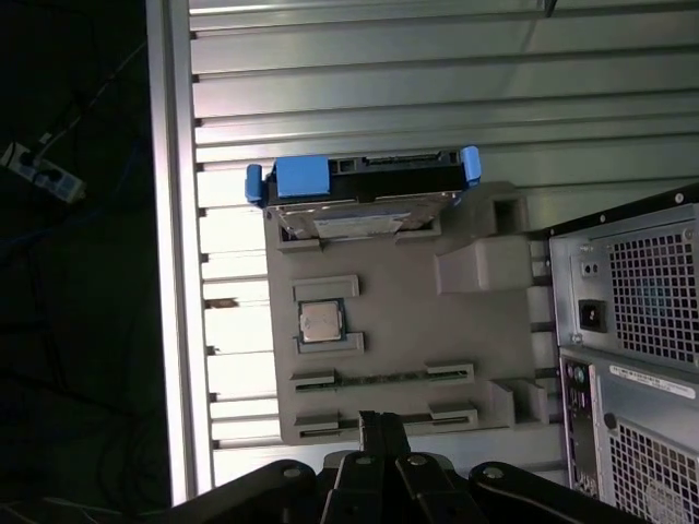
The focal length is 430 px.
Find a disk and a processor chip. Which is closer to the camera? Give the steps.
Disk: pixel (363, 201), depth ≈ 22.0 cm
Processor chip: pixel (319, 321), depth ≈ 35.5 cm
Depths: 22.0 < 35.5
Closer: disk
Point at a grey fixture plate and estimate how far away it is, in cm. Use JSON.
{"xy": [382, 361], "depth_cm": 36.2}
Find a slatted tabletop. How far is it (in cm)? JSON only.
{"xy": [437, 88], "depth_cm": 38.2}
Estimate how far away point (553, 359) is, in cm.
37.1
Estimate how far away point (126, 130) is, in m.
1.209
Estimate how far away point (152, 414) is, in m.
1.170
